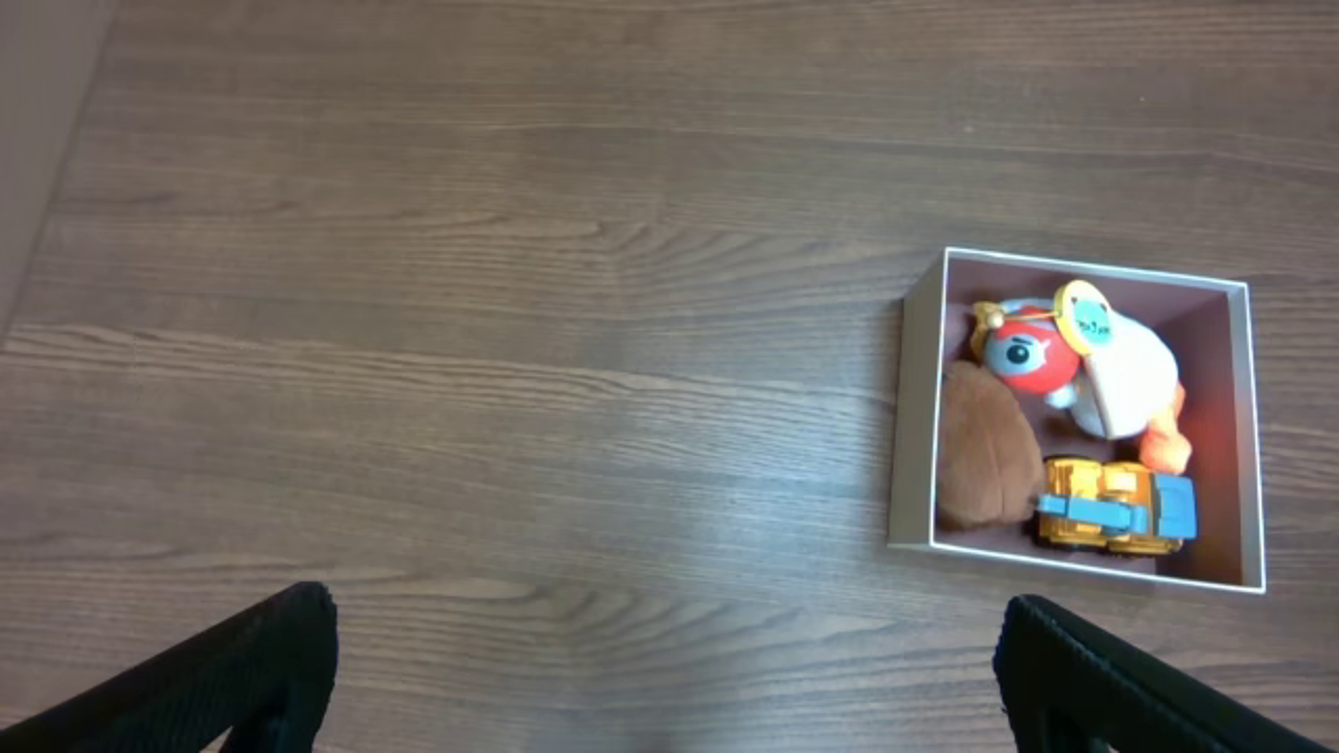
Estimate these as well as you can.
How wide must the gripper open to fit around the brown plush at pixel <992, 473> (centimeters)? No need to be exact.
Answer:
6cm
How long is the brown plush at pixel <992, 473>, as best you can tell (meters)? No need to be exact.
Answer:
Looks like 0.09m.
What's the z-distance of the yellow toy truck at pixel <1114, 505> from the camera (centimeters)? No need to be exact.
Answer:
About 40cm from the camera.
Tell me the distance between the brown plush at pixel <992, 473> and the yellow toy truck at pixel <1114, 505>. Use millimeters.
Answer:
It's about 72mm.
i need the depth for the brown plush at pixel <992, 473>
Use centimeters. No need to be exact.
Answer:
41cm, roughly.
